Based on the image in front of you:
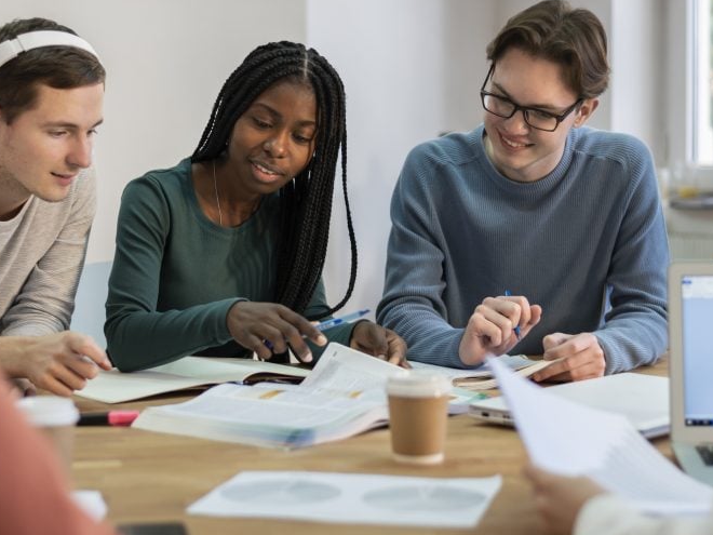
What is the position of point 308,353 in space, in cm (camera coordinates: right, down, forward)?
(-8, 14, 195)

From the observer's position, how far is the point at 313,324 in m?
1.93

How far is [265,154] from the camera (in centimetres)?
223

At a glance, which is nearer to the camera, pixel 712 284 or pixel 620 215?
pixel 712 284

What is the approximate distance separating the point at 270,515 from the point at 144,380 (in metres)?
0.81

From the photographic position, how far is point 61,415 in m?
1.16

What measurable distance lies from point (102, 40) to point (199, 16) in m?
0.31

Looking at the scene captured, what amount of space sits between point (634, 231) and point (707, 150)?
200 cm

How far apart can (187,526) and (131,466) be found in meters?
0.26

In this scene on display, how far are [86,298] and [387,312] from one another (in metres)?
1.12

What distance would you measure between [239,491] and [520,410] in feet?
1.12

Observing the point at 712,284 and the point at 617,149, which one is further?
the point at 617,149

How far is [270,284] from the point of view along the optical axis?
2374 millimetres

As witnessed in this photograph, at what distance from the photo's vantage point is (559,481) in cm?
105

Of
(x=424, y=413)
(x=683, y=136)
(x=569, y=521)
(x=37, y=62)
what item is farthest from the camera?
(x=683, y=136)

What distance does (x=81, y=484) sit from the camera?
1.27m

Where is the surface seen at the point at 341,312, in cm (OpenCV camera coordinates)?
(-5, 14, 377)

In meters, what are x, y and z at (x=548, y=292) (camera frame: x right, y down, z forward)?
(0.38, 0.05, 2.36)

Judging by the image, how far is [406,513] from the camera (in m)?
1.16

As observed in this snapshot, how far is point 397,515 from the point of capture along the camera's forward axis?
116cm

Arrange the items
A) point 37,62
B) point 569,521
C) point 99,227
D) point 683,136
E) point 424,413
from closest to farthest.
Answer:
point 569,521, point 424,413, point 37,62, point 99,227, point 683,136

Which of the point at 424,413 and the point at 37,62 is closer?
the point at 424,413

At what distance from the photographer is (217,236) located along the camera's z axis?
2.29 meters
